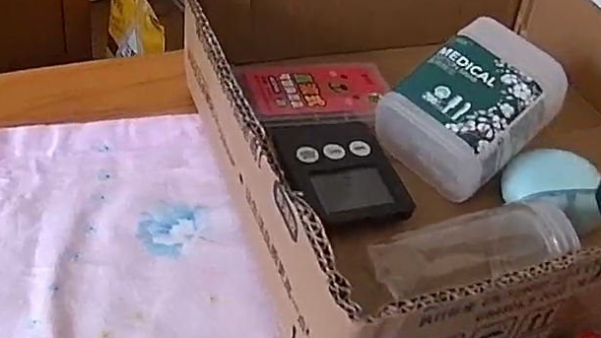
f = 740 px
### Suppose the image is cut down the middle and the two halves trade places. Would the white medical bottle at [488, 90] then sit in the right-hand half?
No.

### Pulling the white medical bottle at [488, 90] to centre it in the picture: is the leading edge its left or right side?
Left.

